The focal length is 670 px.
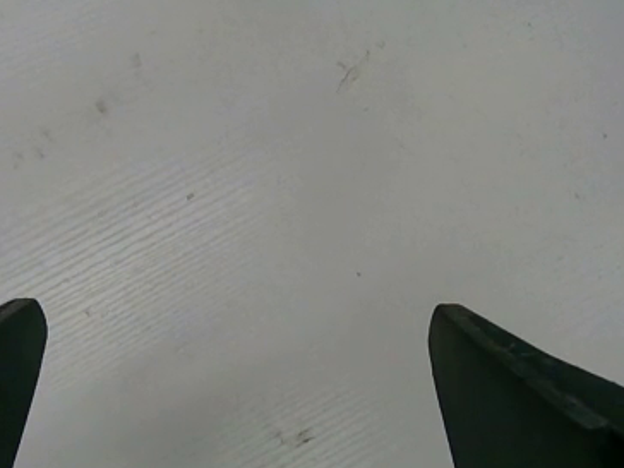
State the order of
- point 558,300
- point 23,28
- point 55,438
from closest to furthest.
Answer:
point 55,438
point 23,28
point 558,300

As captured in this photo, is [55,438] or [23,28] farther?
[23,28]

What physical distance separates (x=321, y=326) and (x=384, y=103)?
0.397ft

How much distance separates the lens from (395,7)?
36.5cm

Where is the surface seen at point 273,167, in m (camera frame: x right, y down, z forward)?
(-0.020, -0.034, 0.339)

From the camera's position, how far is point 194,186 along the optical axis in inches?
12.98

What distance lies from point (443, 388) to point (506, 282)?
226mm

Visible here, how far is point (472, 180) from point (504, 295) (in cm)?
6.2

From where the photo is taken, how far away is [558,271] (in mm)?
363

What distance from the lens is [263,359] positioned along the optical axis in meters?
0.325

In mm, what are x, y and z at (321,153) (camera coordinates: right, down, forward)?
(4, -41, 345)

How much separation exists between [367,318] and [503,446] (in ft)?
0.756

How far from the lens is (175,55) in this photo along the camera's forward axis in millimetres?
337

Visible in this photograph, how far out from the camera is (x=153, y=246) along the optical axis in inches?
12.66

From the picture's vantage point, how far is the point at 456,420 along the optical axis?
0.439 ft

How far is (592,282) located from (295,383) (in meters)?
0.168

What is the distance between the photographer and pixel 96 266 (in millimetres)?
315

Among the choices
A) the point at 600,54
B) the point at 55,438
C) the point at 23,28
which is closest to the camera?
the point at 55,438

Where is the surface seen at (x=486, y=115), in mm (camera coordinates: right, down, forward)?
(93, -63, 367)

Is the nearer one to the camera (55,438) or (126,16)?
(55,438)

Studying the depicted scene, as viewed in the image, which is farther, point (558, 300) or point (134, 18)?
point (558, 300)

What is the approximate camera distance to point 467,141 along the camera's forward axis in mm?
363

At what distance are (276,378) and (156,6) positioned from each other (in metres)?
0.197
